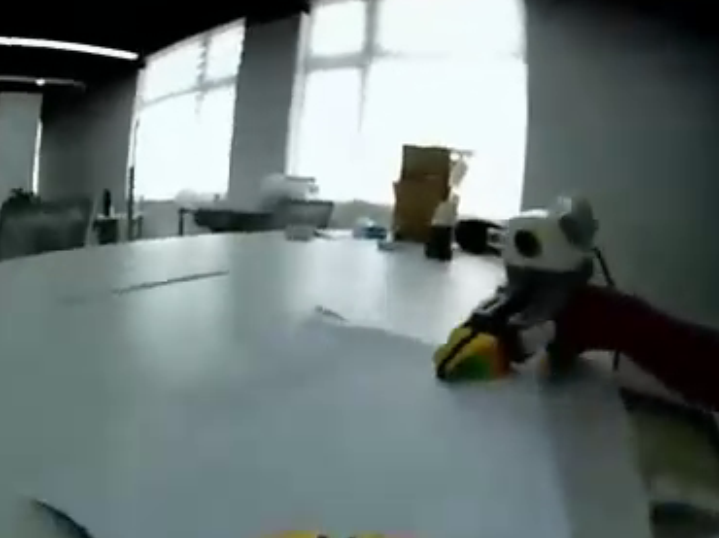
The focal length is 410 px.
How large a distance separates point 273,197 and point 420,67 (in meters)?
1.370

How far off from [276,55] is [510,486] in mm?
3579

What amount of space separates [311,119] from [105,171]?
308.5cm

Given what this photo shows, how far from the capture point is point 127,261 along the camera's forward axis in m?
0.735

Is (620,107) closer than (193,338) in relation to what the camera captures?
No

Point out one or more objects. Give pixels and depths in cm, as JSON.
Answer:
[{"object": "red sleeve", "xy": [651, 344], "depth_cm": 30.8}, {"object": "paper", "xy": [311, 412], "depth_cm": 22.5}]

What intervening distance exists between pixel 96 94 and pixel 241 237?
5165mm

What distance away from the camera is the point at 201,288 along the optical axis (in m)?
0.524

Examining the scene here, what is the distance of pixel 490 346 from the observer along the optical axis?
29.8 cm

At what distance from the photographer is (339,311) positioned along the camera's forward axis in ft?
1.533

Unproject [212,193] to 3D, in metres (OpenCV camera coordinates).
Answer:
(-1.294, -0.718, 3.499)

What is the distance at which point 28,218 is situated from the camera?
3.312ft

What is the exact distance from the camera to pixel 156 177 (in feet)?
12.733

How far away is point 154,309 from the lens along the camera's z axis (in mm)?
405

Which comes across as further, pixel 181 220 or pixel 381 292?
pixel 181 220

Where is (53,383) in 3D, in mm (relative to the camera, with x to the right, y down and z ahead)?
(-205, 67, 210)

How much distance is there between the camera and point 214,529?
0.122 m

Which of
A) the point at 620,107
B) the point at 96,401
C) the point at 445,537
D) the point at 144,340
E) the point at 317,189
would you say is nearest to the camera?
the point at 445,537
